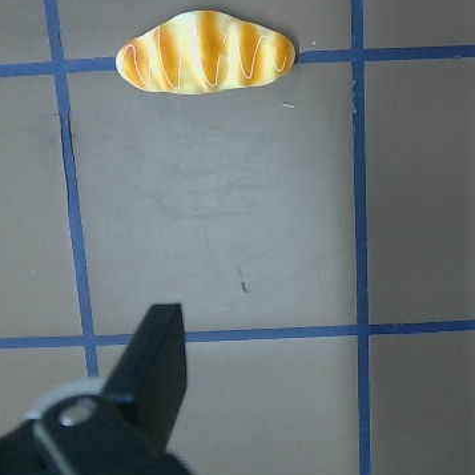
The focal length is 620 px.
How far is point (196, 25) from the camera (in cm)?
46.9
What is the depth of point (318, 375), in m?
0.559
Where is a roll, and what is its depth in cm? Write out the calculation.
Position in the image: (208, 55)
Edge pixels: (117, 59), (293, 44)
Size in the image = √((293 − 117)² + (59 − 44)²) = 177 px
Real size ≈ 13.5 cm
Distance = focal length × real size / size in the image = 620 × 13.5 / 177 = 47.3 cm
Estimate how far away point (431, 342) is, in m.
0.554
